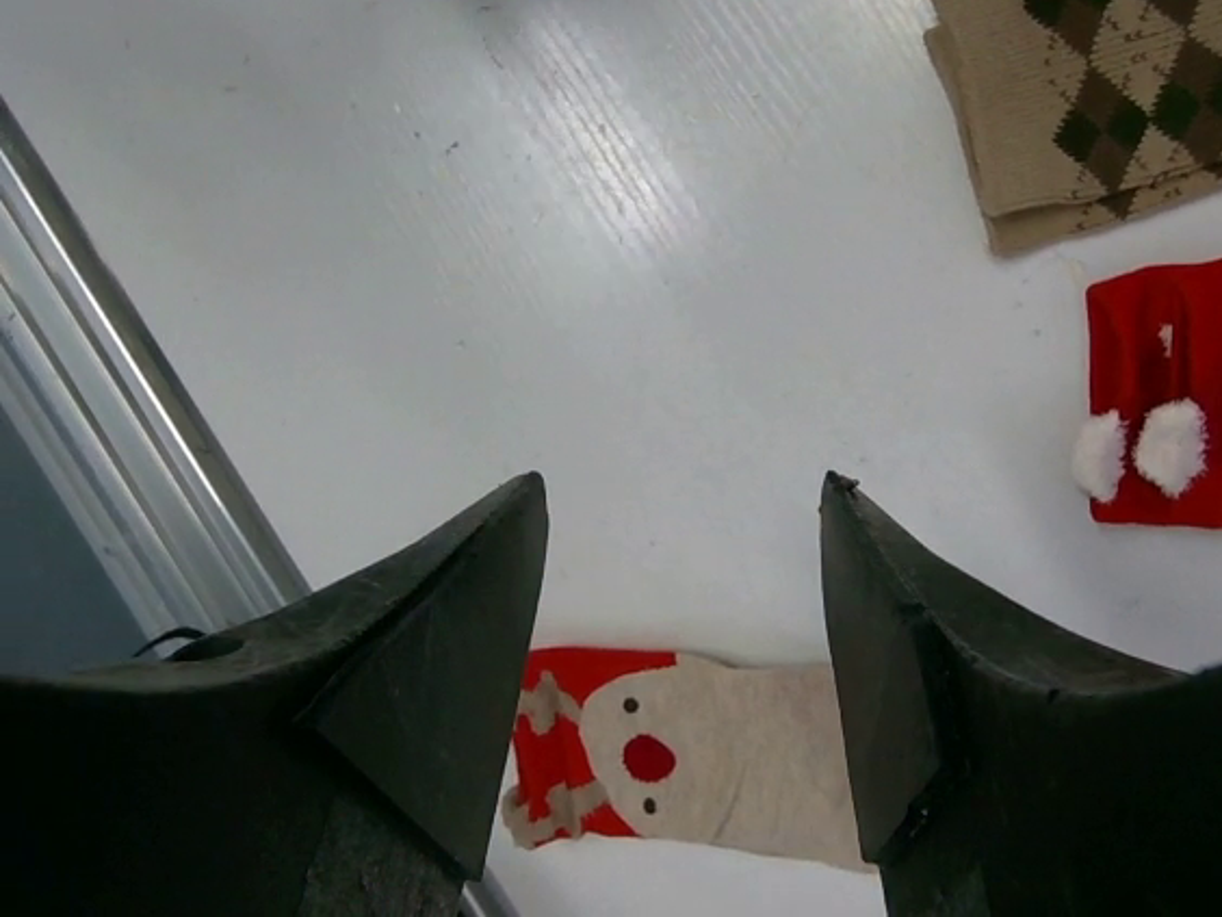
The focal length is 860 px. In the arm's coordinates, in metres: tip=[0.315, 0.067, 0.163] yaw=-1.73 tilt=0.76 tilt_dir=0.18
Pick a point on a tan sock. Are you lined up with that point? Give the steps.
Tan sock: at (638, 742)
Where the gripper would land, going straight down: (834, 374)
Offset right in the image ~ -0.071 m
Offset up in the image ~ -0.145 m
Image right, in the arm's axes = (cos(yaw), sin(yaw)) = (cos(-1.73), sin(-1.73)) = (-0.159, -0.987)
Image up, in the arm's axes = (-sin(yaw), cos(yaw)) = (0.987, -0.159)
Move = offset right * image right + offset up * image up = -0.071 * (-0.159, -0.987) + (-0.145) * (0.987, -0.159) = (-0.132, 0.093) m
Goal = tip + move = (0.315, 0.067) + (-0.132, 0.093) = (0.183, 0.160) m
Distance to move = sqrt((-0.132)**2 + 0.093**2) = 0.161 m
Lined up (within 0.02 m)? 0.161 >= 0.02, so no
